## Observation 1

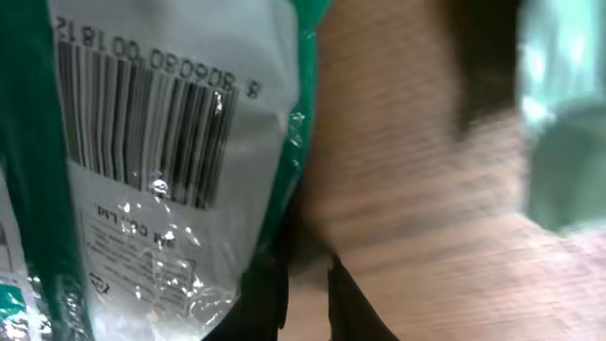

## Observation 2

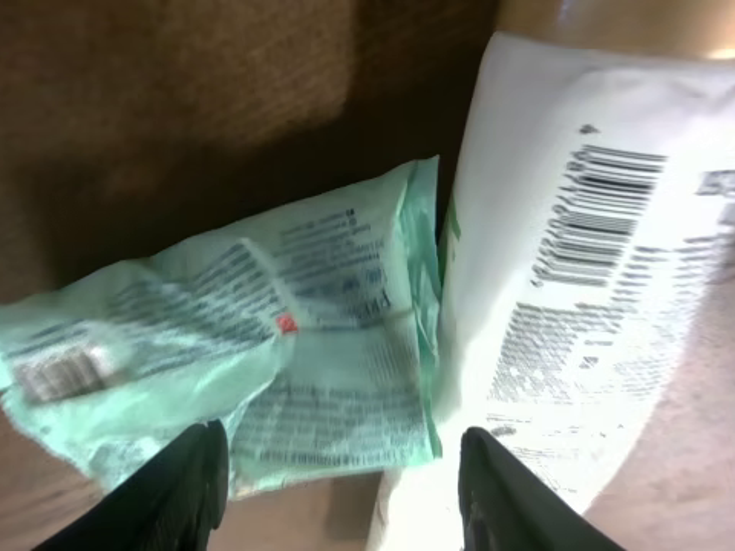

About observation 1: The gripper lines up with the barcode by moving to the left.
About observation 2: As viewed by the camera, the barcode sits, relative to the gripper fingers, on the right.
